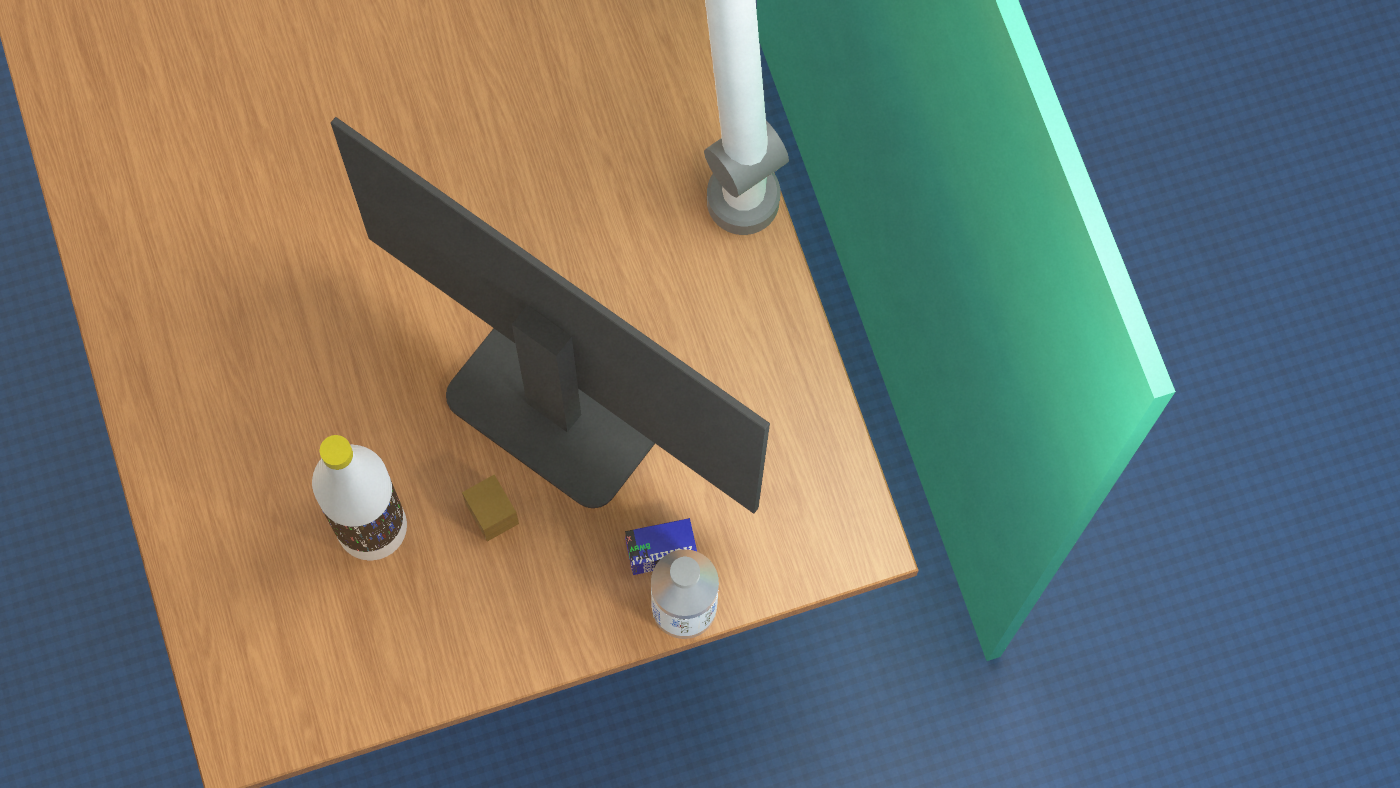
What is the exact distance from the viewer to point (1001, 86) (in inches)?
94.34

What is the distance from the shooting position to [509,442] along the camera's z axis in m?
2.69

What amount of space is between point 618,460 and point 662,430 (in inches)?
6.57

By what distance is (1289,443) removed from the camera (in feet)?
11.43

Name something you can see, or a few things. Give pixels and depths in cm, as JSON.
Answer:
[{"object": "box", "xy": [657, 543], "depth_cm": 262.1}, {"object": "bottle", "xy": [684, 593], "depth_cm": 250.8}]

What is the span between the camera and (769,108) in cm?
362.3

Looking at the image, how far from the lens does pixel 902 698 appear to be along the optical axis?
337.3 centimetres

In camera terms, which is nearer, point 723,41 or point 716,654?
point 723,41

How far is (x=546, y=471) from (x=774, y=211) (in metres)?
0.38

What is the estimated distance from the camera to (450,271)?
254.8 centimetres

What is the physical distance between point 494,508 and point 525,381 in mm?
138

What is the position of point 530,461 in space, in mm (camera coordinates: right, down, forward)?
(-183, 73, 2686)

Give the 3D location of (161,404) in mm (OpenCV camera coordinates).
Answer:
(-586, 11, 2711)

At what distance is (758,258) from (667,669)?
0.81 m

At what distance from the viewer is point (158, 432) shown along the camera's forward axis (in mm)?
2702

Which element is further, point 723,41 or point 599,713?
point 599,713

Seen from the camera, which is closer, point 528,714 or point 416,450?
point 416,450

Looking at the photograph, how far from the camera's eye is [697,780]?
10.949 feet
